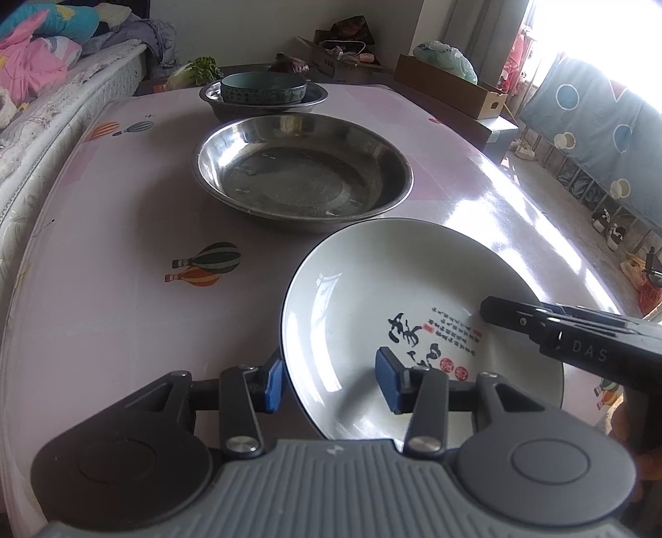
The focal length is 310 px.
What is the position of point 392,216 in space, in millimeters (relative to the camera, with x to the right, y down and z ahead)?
(54, -61, 281)

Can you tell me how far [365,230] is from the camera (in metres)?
0.202

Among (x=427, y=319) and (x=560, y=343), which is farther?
(x=427, y=319)

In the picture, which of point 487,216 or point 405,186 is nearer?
point 405,186

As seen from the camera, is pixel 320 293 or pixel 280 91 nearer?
pixel 320 293

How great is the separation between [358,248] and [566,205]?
85.74 inches

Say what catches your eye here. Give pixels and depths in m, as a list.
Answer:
- white plate [414, 315]: 0.197 m
- big steel basin [302, 182]: 0.283 m
- table [104, 232]: 0.206 m
- smaller steel dish [265, 99]: 0.310 m

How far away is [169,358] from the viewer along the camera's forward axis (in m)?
0.158

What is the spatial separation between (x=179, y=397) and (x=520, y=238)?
352mm

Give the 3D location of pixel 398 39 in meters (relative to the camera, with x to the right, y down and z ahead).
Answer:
(0.347, -1.318, 1.265)

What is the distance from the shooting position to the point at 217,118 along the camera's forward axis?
0.362 meters

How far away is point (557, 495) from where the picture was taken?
3.5cm

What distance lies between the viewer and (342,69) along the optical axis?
55.61 inches

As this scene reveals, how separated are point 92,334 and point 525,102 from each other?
289.2cm

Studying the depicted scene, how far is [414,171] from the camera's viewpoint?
0.348 meters

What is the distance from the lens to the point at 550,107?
5.399 feet

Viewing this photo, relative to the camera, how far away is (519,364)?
0.172 m

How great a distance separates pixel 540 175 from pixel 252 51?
85.54 inches
